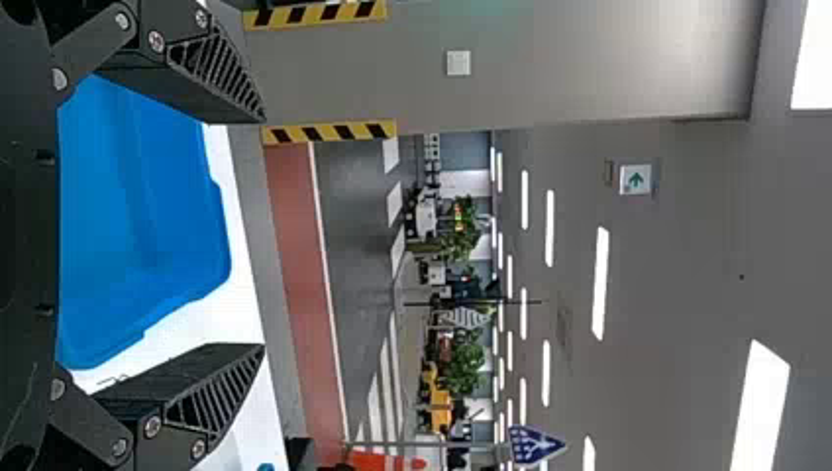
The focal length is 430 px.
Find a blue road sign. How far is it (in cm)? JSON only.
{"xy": [530, 444], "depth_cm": 374.5}
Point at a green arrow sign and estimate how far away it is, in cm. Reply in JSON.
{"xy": [634, 179], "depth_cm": 327.0}
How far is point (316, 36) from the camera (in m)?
2.305
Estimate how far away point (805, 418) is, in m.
1.958
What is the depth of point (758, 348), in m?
2.217
